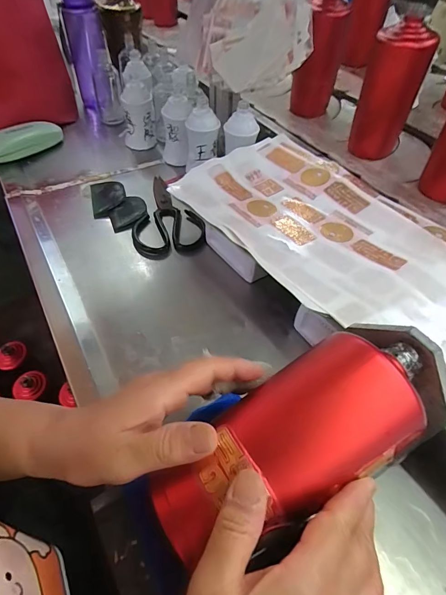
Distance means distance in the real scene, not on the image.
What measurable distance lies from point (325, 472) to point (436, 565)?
0.524 ft

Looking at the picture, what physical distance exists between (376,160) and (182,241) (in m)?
0.372

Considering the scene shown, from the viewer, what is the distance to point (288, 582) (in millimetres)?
158

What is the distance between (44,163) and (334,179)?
503 mm

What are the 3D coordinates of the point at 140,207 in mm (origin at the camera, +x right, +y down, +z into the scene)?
(-129, -139, 543)

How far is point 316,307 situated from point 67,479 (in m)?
0.260

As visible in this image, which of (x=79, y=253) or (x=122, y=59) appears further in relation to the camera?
(x=122, y=59)

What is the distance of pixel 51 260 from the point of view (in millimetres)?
463

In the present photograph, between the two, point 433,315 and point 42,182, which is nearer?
point 433,315

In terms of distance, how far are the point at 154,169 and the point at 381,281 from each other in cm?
44.3

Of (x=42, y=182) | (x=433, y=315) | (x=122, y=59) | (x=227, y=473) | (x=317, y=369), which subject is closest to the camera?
(x=227, y=473)

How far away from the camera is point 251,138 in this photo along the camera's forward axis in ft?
1.827

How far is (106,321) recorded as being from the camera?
419mm

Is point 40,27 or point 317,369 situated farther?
point 40,27

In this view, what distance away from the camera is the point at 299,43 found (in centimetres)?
52.0

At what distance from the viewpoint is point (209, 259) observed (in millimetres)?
484

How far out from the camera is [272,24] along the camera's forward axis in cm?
47.3

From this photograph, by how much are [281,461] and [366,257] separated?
0.946 feet

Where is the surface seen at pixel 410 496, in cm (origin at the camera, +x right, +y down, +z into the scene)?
(15.7, 16.8, 29.8)

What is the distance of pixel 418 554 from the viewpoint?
272 mm

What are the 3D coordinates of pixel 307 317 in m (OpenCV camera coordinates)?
(0.092, 0.023, 0.388)

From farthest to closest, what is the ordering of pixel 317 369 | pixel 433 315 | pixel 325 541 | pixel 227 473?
1. pixel 433 315
2. pixel 317 369
3. pixel 227 473
4. pixel 325 541

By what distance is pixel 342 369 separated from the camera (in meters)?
0.229
